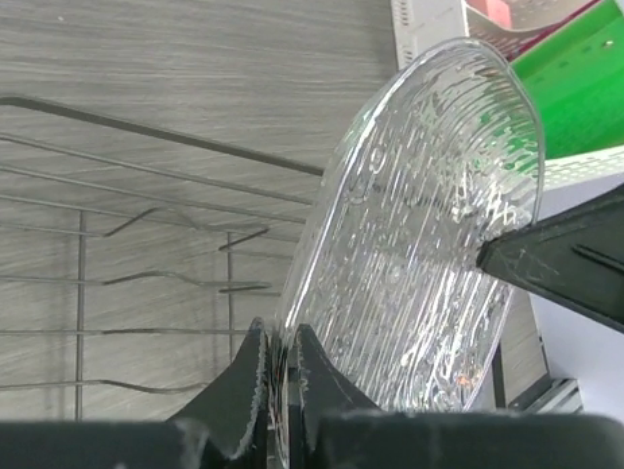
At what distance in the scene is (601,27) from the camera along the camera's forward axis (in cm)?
48.1

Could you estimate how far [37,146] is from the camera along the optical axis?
1.059ft

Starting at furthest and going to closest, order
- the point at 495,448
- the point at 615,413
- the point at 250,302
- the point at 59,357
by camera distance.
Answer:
the point at 615,413, the point at 250,302, the point at 59,357, the point at 495,448

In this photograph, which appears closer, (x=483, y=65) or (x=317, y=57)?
(x=483, y=65)

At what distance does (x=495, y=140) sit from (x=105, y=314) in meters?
0.26

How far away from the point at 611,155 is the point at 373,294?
51.7cm

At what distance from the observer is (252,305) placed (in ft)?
1.38

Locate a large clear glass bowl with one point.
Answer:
[429,233]

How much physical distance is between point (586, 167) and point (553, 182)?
59 millimetres

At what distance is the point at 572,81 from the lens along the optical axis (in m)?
0.53

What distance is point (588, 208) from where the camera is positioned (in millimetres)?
221

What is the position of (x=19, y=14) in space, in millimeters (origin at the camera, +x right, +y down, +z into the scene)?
(-187, -141, 337)

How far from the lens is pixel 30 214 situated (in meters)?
0.32

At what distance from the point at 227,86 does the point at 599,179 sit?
1.772ft

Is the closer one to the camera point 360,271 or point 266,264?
point 360,271

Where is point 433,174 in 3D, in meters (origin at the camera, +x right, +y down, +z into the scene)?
(0.045, -0.022, 0.200)

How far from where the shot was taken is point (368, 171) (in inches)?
6.91

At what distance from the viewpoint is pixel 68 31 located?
0.36 metres
